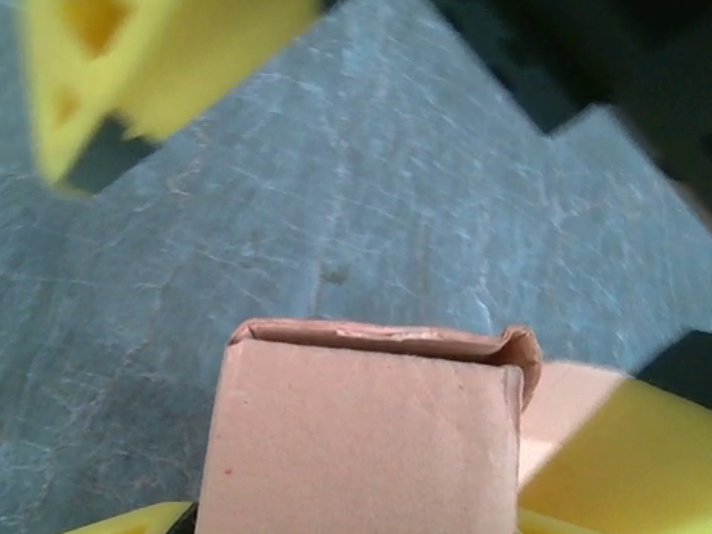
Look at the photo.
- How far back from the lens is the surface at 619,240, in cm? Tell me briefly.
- Measured from the camera, the surface at 619,240 is 39.2 cm away.
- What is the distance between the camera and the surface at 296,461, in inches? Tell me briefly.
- The camera is separated from the surface at 296,461 by 2.9 in.
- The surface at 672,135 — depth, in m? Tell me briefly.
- The camera sees the surface at 672,135 at a depth of 0.099 m.
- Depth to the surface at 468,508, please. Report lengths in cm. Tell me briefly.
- From the viewpoint of this photo, the surface at 468,508 is 7.1 cm away.
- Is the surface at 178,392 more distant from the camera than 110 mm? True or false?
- true
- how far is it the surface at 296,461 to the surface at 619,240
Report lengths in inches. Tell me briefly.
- From the surface at 296,461 to the surface at 619,240 it is 14.4 in.
